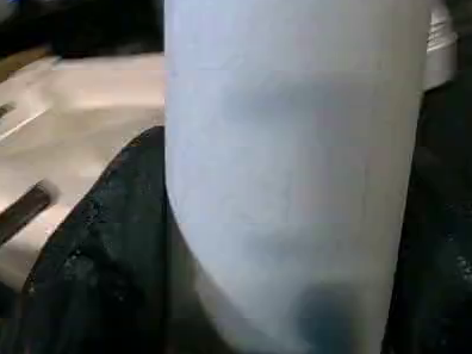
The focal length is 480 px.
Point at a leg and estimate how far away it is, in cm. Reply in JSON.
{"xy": [296, 86], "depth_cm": 5.9}
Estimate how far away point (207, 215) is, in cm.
6.7
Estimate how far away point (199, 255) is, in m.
0.070
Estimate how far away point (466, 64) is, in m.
0.432
